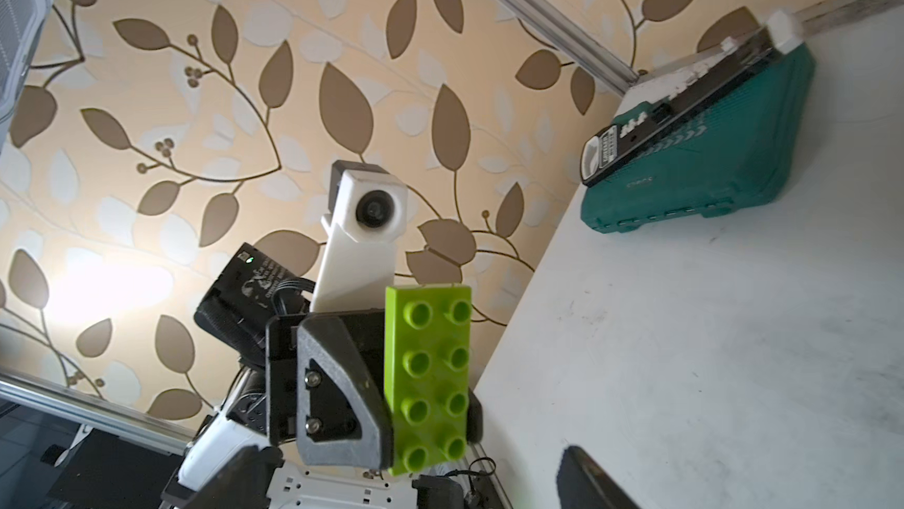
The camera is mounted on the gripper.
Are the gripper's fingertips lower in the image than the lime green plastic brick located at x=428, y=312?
Yes
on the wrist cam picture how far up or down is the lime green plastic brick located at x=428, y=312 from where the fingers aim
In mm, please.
Up: 19 millimeters
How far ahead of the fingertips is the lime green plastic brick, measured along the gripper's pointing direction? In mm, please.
Roughly 44 millimeters
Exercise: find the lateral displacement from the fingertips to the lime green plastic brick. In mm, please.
Right: 5 millimeters
